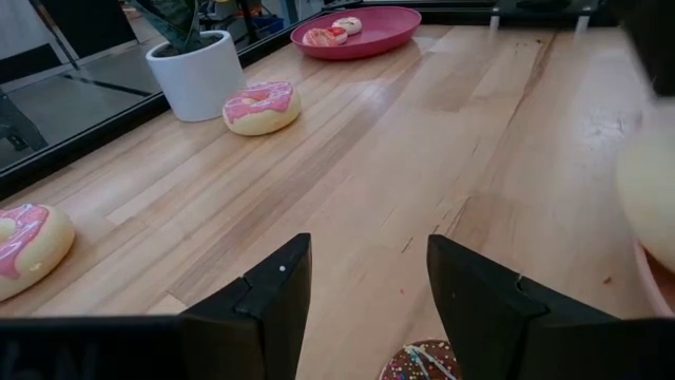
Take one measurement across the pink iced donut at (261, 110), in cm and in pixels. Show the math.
Physical span ~ 7.8 cm
Edge pixels: (223, 118), (298, 99)
Span in pixels = sqrt((298 - 223)**2 + (118 - 99)**2) = 77 px
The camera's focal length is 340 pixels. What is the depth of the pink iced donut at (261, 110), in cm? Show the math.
Depth = focal length * physical span / span in pixels = 340 * 7.8 / 77 = 34.4 cm
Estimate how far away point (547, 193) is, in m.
0.228
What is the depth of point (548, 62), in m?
0.382
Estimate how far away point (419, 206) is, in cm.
23.8
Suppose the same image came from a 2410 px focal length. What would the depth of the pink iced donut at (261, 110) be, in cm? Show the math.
Depth = focal length * physical span / span in pixels = 2410 * 7.8 / 77 = 244.1 cm
